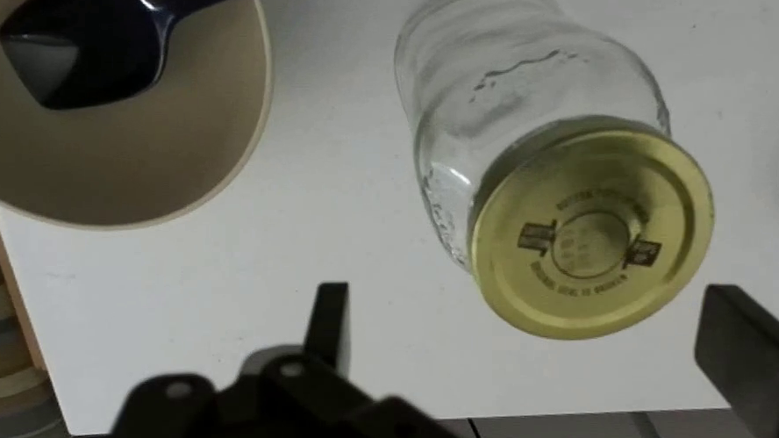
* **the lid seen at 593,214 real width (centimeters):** 6.1
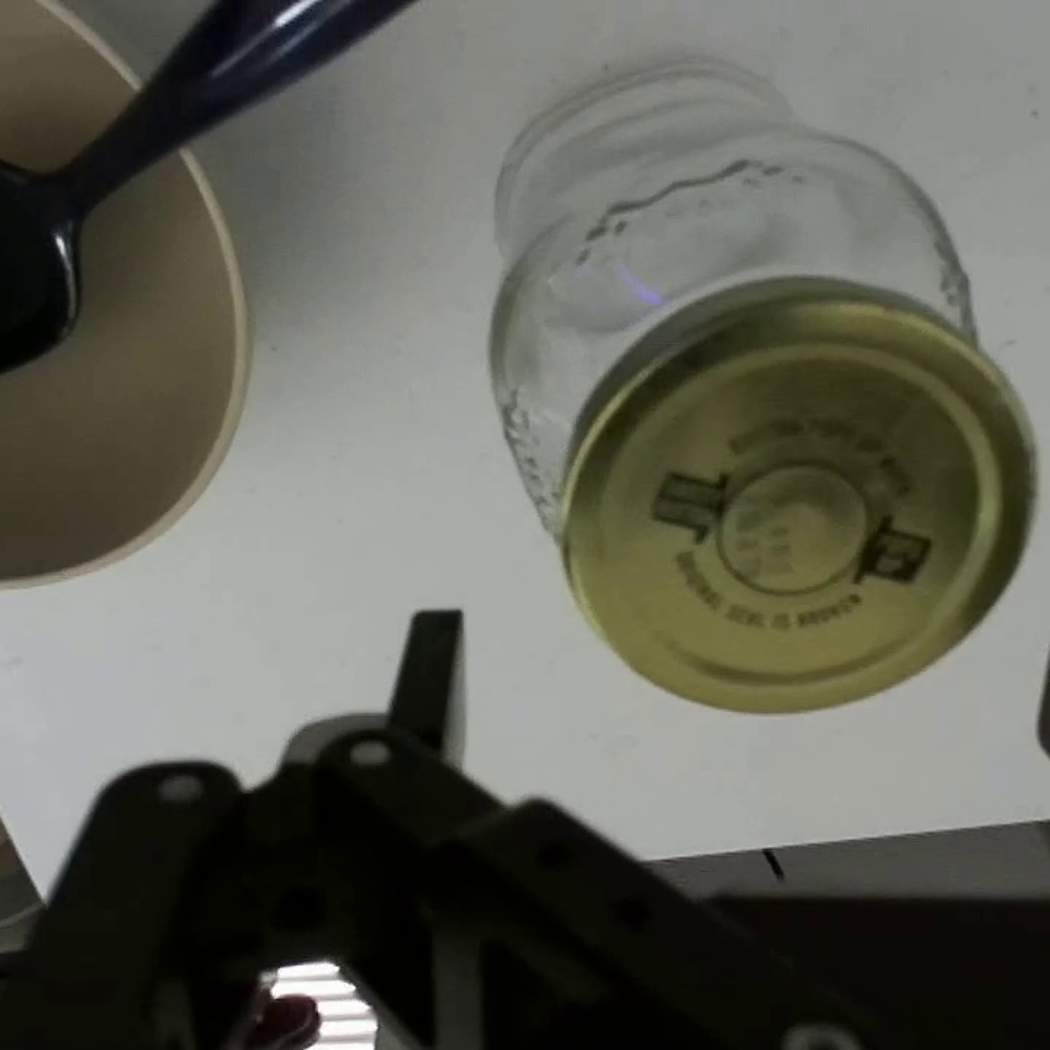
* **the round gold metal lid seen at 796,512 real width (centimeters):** 6.3
